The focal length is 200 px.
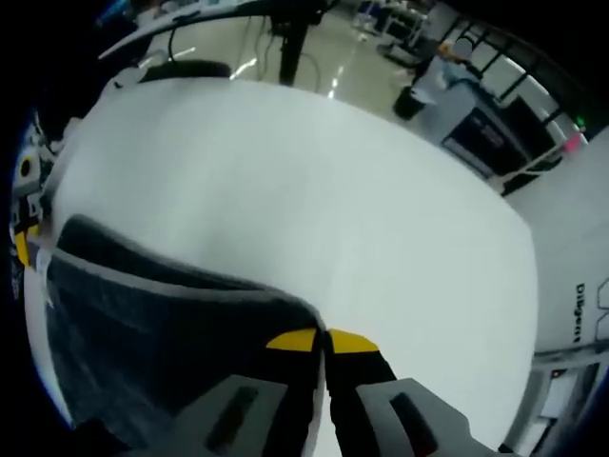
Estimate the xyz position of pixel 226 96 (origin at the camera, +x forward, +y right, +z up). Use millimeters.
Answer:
(197, -120, 187)

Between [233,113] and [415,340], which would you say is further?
[233,113]

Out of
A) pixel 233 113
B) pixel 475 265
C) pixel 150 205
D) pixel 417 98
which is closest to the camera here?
pixel 150 205

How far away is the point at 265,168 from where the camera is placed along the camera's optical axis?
0.18 meters

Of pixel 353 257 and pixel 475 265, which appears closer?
pixel 353 257

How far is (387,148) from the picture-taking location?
0.23 m

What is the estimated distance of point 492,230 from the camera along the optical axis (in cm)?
26.2

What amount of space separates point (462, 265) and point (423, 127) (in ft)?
6.19

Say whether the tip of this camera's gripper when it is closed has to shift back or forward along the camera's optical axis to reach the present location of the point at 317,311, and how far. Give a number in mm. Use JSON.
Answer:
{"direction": "forward", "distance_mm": 23}

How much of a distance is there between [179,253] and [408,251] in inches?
8.40

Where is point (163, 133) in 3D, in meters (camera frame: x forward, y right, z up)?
(0.160, -0.183, 0.123)

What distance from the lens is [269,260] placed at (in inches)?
6.12

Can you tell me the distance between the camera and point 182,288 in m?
0.12

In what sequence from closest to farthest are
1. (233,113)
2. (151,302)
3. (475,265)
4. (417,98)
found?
(151,302) < (233,113) < (475,265) < (417,98)

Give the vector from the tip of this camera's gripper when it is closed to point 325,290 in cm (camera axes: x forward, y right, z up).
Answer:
(3.2, -0.5, 1.3)

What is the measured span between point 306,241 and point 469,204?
27.4cm

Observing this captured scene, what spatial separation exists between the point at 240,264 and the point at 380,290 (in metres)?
0.12

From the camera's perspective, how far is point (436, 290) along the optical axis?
0.19m

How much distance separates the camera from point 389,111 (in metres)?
1.51

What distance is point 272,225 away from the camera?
164mm

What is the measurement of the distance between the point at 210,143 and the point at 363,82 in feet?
7.10

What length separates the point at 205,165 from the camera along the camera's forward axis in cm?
16.4

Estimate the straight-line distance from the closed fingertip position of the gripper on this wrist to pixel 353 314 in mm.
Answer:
37

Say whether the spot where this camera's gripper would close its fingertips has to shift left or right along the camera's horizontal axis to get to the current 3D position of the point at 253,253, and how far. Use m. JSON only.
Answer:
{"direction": "left", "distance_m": 0.062}

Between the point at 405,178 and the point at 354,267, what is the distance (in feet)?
0.44

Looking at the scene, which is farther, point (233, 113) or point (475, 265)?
point (475, 265)

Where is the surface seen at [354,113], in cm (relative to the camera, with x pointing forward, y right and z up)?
(24.0, 5.0, 17.3)
